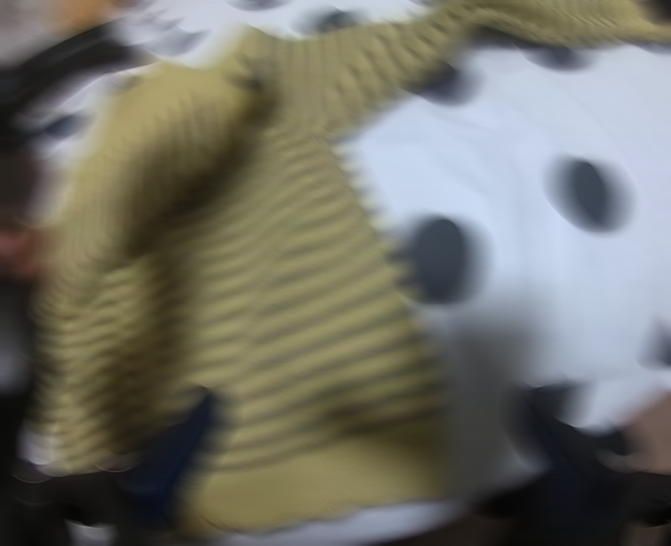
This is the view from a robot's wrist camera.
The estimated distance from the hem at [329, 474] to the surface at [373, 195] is 221 millimeters.
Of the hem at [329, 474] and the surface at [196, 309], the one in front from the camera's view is the hem at [329, 474].
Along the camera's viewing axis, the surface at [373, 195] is 262 millimeters out.
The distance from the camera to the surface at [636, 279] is 195 millimeters.
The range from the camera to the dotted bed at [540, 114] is 237 millimeters.
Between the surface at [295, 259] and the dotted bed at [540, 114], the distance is 242 millimeters.
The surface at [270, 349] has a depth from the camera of 246 millimeters.
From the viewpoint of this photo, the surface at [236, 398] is 246 millimeters away.
